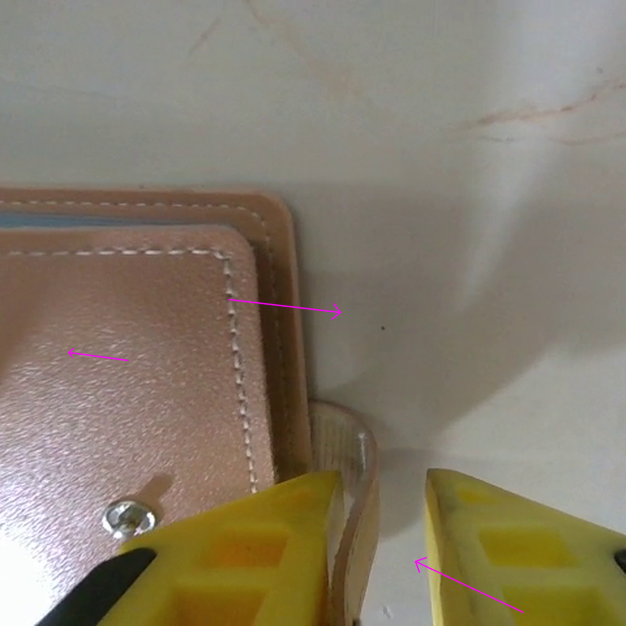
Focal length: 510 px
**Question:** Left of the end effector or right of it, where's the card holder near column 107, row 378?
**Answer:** In this image, the card holder near column 107, row 378 sits on the gripper's left.

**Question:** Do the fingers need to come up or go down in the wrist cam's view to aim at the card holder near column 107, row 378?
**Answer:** In the wrist camera image, pointing straight at the card holder near column 107, row 378 requires the gripper to move up.

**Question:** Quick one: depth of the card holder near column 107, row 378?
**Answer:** The card holder near column 107, row 378 is at a depth of 7.6 centimetres.

